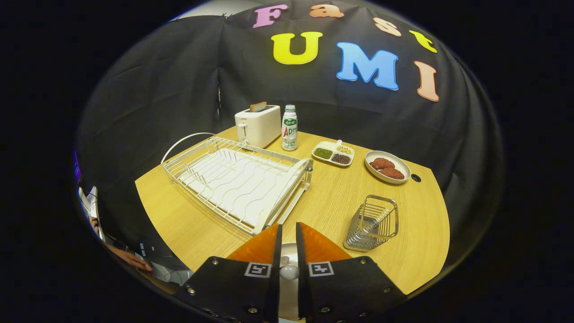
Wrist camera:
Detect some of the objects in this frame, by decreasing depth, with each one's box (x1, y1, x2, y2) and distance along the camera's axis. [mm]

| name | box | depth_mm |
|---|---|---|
| white divided dish | [312, 140, 355, 166] | 605 |
| white toaster | [235, 105, 281, 148] | 510 |
| white bottle | [282, 105, 298, 151] | 507 |
| brown meat patty | [370, 157, 395, 170] | 498 |
| white divided dish | [365, 151, 411, 184] | 496 |
| brown meat patty | [378, 168, 404, 179] | 451 |
| white dish rack | [161, 134, 313, 235] | 375 |

